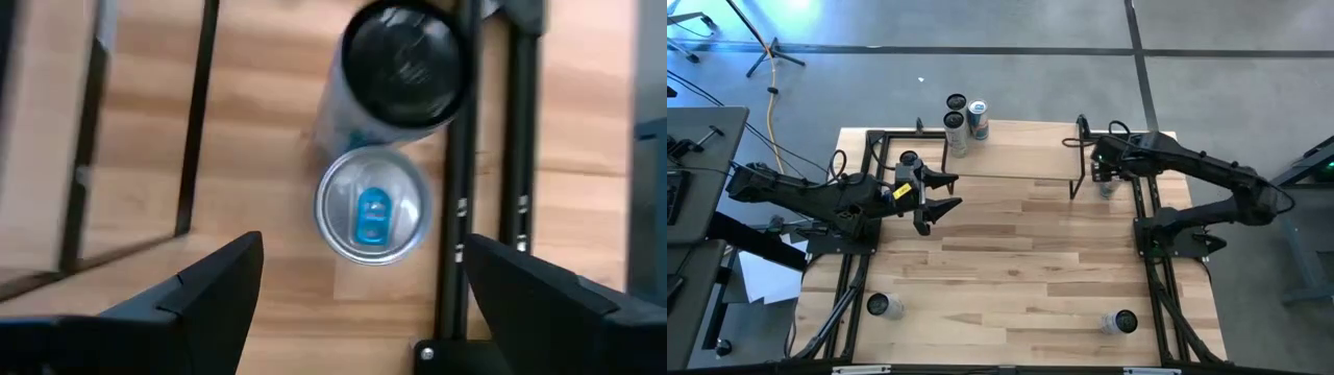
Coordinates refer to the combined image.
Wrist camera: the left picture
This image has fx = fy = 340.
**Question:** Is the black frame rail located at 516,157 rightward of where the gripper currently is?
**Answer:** yes

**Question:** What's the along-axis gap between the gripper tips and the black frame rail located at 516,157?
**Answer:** around 0.190 metres

